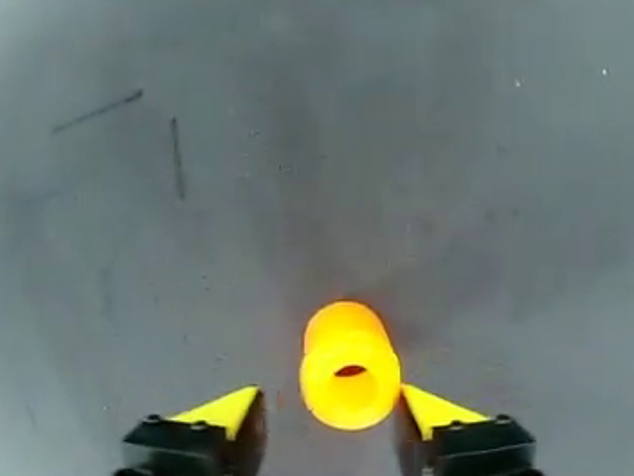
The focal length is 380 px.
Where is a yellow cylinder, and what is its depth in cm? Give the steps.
Pixel: (366, 401)
Edge pixels: (301, 366), (398, 366)
Apparent span = 398 − 301 = 97 px
Real span ≈ 2.7 cm
Distance = focal length × real span ÷ apparent span = 380 × 2.7 ÷ 97 = 10.6 cm
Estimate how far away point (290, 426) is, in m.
0.150
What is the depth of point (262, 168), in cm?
14.7
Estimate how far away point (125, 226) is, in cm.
14.7
